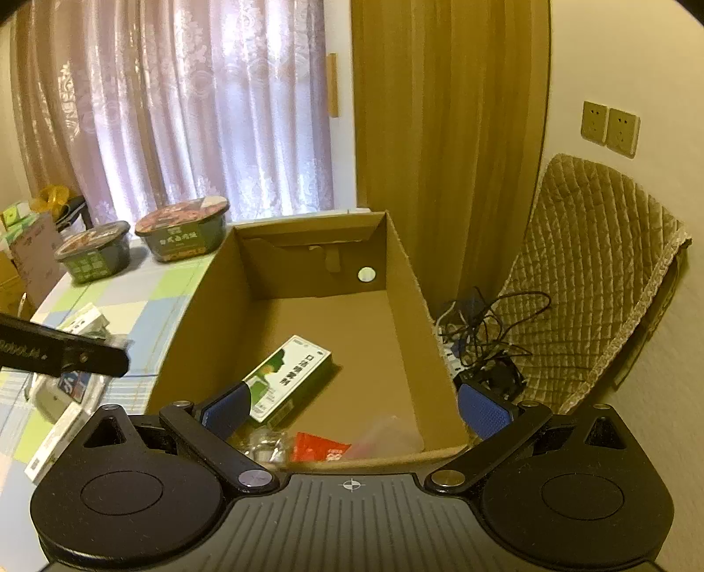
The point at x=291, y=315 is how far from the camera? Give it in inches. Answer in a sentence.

Measured from the camera, the point at x=291, y=315 is 18.6 inches away.

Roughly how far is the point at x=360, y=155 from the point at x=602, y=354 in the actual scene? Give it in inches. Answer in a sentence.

In the real scene, the point at x=360, y=155 and the point at x=602, y=354 are separated by 26.0 inches, point to point.

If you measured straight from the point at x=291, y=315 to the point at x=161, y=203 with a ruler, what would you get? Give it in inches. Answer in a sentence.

The actual distance between the point at x=291, y=315 and the point at x=161, y=203 is close to 55.1 inches.

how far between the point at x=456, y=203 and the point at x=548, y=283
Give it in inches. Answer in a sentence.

Measured in 3D, the distance from the point at x=456, y=203 to the point at x=548, y=283 is 12.1 inches.

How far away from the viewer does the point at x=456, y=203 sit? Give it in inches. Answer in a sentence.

In camera coordinates, the point at x=456, y=203 has a depth of 31.2 inches.

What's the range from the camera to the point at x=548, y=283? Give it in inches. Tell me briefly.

The depth of the point at x=548, y=283 is 27.0 inches.

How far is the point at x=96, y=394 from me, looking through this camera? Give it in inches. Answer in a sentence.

The point at x=96, y=394 has a depth from the camera of 13.5 inches.

